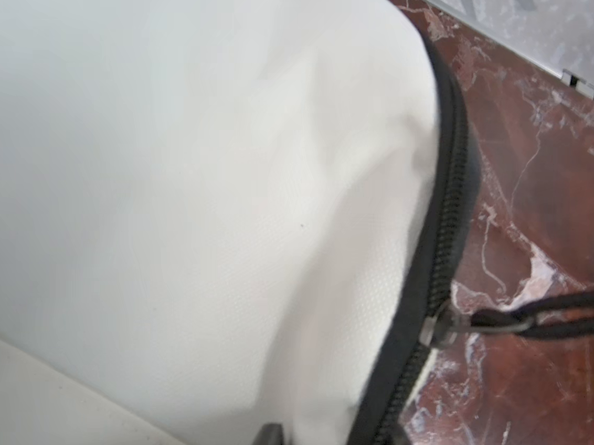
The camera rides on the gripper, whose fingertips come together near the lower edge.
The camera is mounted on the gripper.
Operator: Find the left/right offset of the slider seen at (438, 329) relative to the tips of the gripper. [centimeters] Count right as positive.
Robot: 2.5
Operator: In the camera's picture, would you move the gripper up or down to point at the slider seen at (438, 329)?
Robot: up
